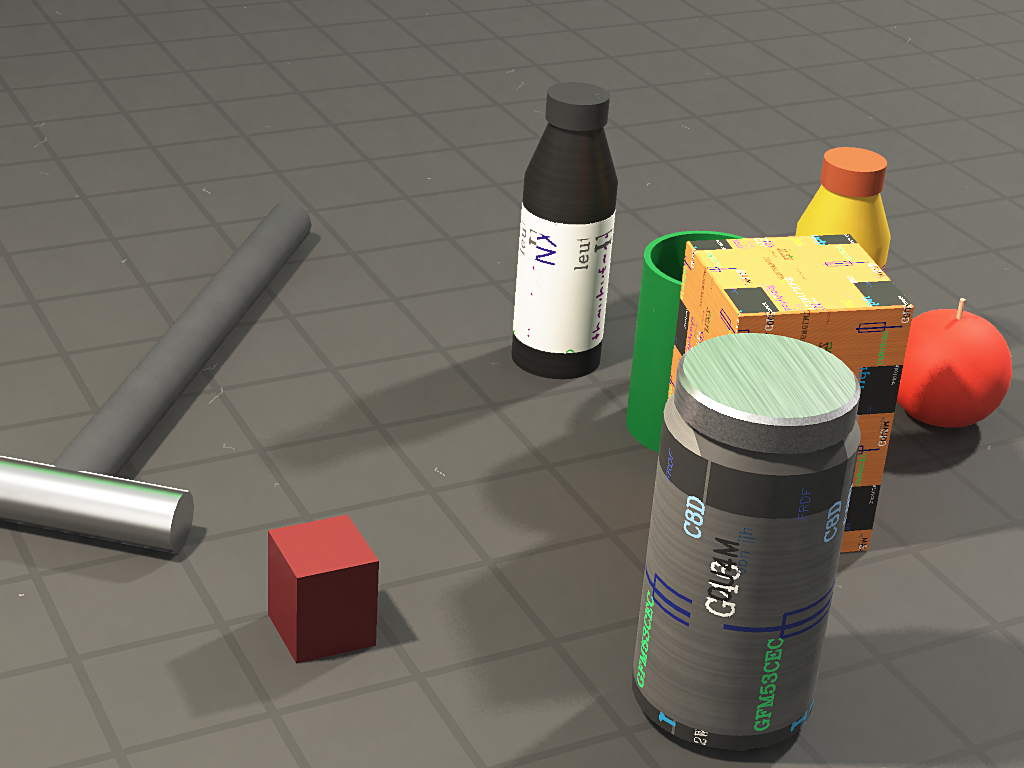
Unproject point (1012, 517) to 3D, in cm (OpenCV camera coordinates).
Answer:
(22.9, 6.1, 87.4)

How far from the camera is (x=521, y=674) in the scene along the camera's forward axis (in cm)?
75.1

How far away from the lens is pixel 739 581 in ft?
2.209

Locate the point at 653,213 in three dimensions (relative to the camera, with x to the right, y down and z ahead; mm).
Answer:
(85, -102, 1143)

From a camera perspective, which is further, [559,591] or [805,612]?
[559,591]

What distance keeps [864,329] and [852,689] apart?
5.75 inches

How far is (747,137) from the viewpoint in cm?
125.9

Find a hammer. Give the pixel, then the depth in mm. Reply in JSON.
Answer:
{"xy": [139, 408], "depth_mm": 864}

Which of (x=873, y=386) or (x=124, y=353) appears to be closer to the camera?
(x=873, y=386)

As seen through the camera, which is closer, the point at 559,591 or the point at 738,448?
the point at 738,448

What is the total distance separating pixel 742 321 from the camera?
766mm

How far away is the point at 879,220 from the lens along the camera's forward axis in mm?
915

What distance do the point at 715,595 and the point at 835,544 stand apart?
0.155 ft

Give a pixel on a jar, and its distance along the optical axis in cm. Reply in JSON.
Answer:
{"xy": [745, 539], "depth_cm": 66.4}

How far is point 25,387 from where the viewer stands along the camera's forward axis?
91.8 centimetres

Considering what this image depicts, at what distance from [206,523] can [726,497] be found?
0.268 m

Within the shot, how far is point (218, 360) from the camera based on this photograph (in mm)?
953

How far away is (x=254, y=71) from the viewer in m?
1.306

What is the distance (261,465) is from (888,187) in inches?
19.99
